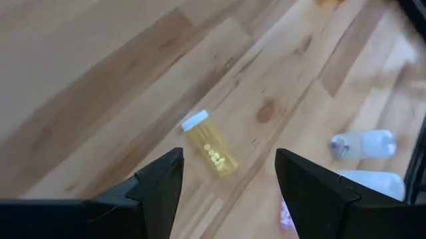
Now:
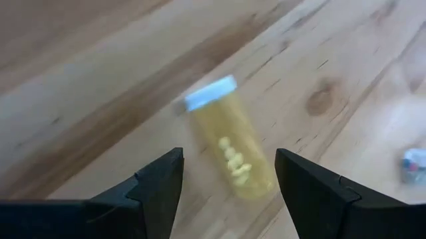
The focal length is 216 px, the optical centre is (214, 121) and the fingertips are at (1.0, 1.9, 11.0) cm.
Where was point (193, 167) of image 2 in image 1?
[190, 163]
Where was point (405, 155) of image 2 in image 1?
[331, 140]
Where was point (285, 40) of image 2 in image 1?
[237, 80]
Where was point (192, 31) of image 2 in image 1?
[179, 86]
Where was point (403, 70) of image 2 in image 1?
[323, 83]
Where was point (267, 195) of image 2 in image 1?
[238, 175]
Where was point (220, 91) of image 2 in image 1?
[200, 118]
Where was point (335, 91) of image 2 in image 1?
[275, 105]
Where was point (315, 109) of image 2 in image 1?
[263, 119]
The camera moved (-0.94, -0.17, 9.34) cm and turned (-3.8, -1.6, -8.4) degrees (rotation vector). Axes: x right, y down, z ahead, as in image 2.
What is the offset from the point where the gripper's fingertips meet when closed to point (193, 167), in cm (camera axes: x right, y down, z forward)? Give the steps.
In image 1: (190, 163)
Lens distortion: small
Without the rotation = (190, 163) rotated by (3.8, 1.6, 8.4) degrees = (192, 145)
Shift in y = 145 - 167 = -22 px
Pixels from centre = 145 - 121 = 24 px
Depth = (focal length * move down - pixels from centre * move ahead) / shift = (216 * (-0.17) - 24 * 9.34) / (-22) = (-36.72 - 224.16) / (-22) = -260.88 / (-22) = 11.9 cm
Right of the camera = (x - centre x) * depth / focal length = (193 - 214) * 11.9 / 216 = -1.2 cm
Down from the camera = (y - centre y) * depth / focal length = (167 - 121) * 11.9 / 216 = 2.5 cm
From the fingertips = (right, down, depth) - fingertips = (-1.2, 2.5, 11.9) - (1.0, 1.9, 11.0) = (-2.2, 0.6, 0.9) cm
Between the fingers? maybe
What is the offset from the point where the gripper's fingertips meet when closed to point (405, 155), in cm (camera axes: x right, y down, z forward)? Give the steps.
In image 1: (331, 140)
Lens distortion: small
Without the rotation = (331, 140) rotated by (3.8, 1.6, 8.4) degrees = (335, 143)
Shift in x = 335 - 405 = -70 px
Pixels from centre = 335 - 214 = 121 px
Depth = (focal length * move right - pixels from centre * move ahead) / shift = (216 * (-0.94) - 121 * 9.34) / (-70) = (-203.04 - 1130.14) / (-70) = -1333.18 / (-70) = 19.0 cm
Right of the camera ≈ 17.0 cm
Down from the camera ≈ 3.1 cm
From the fingertips = (right, down, depth) - fingertips = (17.0, 3.1, 19.0) - (1.0, 1.9, 11.0) = (16.0, 1.2, 8.0) cm
Between the fingers? no
